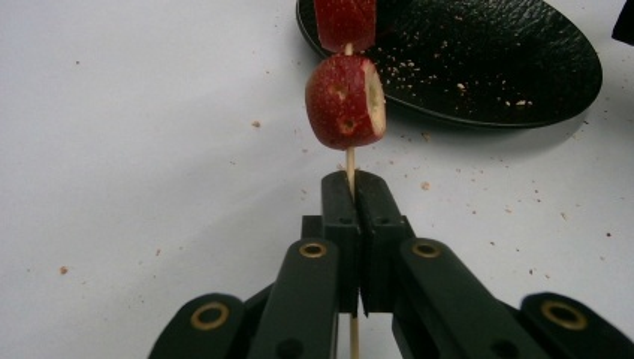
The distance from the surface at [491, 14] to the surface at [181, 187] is 27 centimetres.
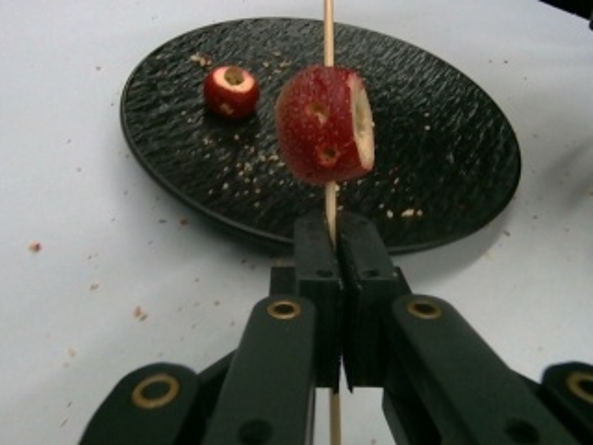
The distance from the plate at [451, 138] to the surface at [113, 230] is 18 centimetres.
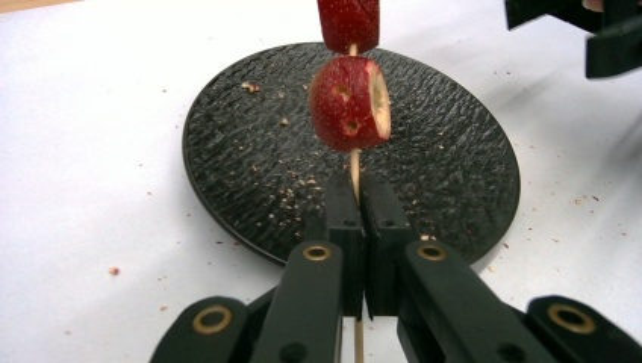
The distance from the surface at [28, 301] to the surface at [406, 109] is 25 centimetres.
